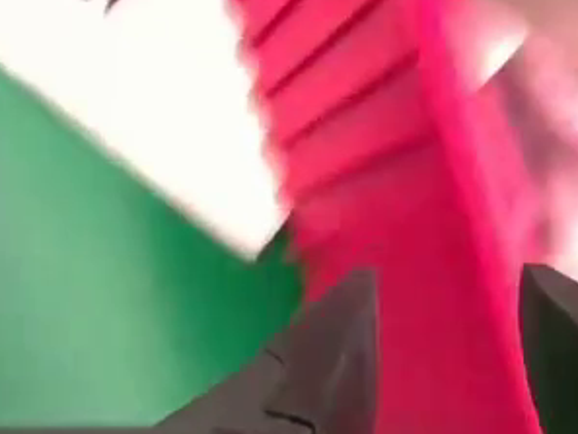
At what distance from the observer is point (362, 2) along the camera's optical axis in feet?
0.86

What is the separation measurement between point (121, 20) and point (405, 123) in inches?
7.93

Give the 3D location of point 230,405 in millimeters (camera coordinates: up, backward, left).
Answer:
(-18, -64, 5)

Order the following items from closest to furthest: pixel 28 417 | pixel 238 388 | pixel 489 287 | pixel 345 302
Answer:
pixel 238 388 → pixel 345 302 → pixel 489 287 → pixel 28 417

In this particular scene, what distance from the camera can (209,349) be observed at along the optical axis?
0.37 metres

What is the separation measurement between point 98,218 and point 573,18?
324 mm

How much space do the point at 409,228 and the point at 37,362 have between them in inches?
7.69

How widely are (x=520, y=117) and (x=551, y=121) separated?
20 mm

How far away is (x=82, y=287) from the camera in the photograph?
0.35m

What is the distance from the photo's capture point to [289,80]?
1.159 ft

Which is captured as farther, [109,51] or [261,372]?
[109,51]

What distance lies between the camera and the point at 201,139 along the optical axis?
385mm

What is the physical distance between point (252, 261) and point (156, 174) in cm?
7.5

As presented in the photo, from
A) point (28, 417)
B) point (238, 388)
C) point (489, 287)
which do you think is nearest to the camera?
point (238, 388)

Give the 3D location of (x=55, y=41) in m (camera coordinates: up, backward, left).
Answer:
(0.094, -0.358, 0.123)

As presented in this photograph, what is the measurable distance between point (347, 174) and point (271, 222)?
0.09m

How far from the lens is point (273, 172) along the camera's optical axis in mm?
400

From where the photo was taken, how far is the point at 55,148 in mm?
352

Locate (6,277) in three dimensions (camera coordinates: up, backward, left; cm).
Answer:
(-2.9, -33.1, 13.5)

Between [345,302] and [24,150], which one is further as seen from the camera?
[24,150]

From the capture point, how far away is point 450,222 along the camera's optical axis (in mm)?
237

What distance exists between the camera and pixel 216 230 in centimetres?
38.1
